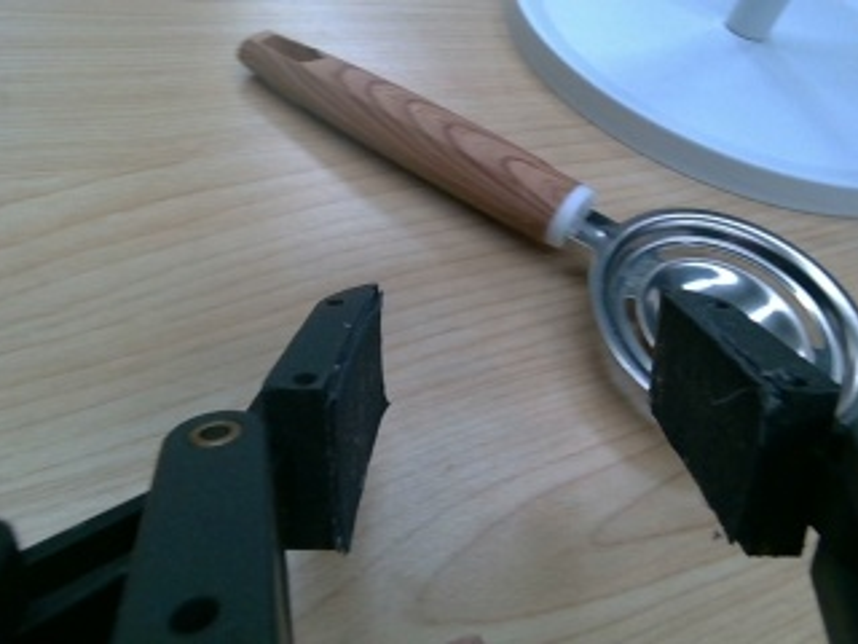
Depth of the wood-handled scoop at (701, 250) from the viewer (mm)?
Roughly 160 mm.

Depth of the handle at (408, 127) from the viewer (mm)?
Roughly 161 mm.

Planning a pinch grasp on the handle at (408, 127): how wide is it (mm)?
Close to 19 mm.

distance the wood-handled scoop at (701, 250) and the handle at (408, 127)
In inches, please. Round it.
About 3 in.

